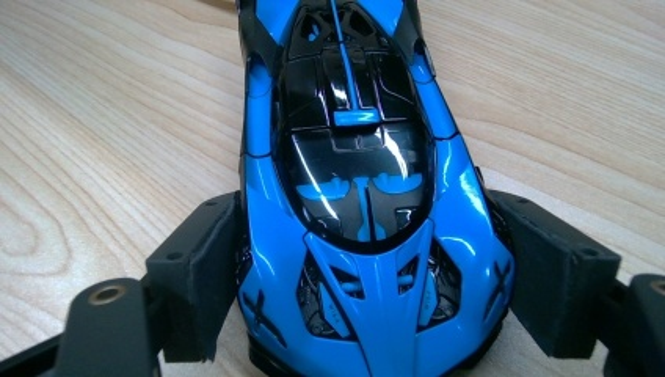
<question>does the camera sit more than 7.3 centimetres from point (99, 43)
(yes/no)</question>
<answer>Yes</answer>
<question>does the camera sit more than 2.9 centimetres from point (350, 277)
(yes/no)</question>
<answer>Yes</answer>
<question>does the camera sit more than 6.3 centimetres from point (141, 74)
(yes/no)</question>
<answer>Yes</answer>
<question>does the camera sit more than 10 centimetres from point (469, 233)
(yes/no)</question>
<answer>No</answer>
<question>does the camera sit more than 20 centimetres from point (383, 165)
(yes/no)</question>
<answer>No</answer>
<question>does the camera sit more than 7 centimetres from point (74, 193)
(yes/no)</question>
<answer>Yes</answer>
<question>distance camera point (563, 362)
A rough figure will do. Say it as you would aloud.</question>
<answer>Eight centimetres</answer>
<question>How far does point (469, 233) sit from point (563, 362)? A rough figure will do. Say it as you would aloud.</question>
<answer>Four centimetres</answer>
